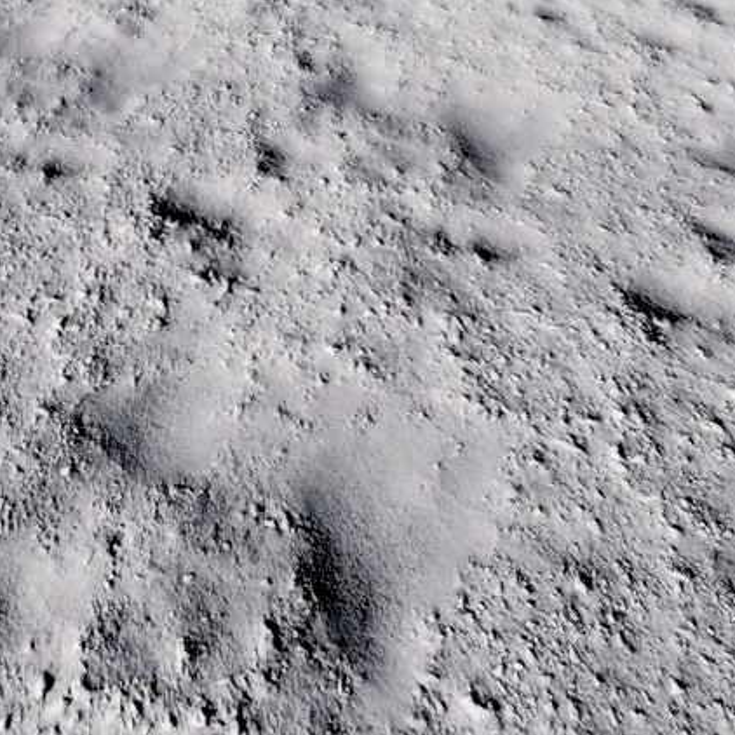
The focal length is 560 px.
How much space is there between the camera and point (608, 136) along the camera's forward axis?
5.48m

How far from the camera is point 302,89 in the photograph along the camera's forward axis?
19.9 ft

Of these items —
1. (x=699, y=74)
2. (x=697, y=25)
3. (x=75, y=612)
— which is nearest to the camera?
(x=75, y=612)

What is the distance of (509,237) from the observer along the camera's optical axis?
4660mm

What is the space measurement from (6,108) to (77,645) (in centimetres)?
560

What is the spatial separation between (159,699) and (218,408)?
1693mm

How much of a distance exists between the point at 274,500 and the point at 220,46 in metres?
5.67

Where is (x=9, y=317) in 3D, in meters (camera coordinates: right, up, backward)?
(-2.69, 0.38, -4.47)

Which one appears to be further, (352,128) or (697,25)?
(697,25)

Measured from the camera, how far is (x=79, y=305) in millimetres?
4501

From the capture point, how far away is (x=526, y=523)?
3.27 m

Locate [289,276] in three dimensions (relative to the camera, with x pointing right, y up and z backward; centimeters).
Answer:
(-60, 74, -455)

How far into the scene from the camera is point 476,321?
4.17 m

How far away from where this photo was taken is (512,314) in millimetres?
4186

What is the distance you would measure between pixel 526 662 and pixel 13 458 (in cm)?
332

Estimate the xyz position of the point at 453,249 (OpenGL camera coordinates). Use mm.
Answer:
(739, 988, -4602)

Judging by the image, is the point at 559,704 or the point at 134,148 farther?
the point at 134,148

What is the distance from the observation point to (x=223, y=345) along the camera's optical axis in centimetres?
420

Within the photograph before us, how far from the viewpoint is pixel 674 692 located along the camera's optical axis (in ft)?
8.86

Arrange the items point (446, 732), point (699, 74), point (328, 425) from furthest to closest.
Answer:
1. point (699, 74)
2. point (328, 425)
3. point (446, 732)

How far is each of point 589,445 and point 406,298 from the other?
1.74 meters

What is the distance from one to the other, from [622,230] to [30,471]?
4.80m

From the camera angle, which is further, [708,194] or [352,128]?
[352,128]
